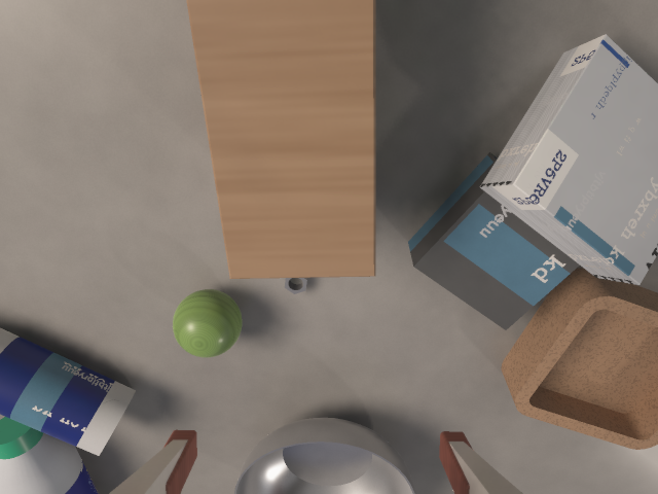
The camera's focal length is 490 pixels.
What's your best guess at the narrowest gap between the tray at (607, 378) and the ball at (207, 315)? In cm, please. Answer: 16.8
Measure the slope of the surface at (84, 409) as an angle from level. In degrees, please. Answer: 50
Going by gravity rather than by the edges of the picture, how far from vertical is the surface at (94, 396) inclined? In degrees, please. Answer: 18
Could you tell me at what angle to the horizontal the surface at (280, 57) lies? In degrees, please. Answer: 0
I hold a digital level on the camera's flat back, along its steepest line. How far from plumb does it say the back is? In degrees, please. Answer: 63
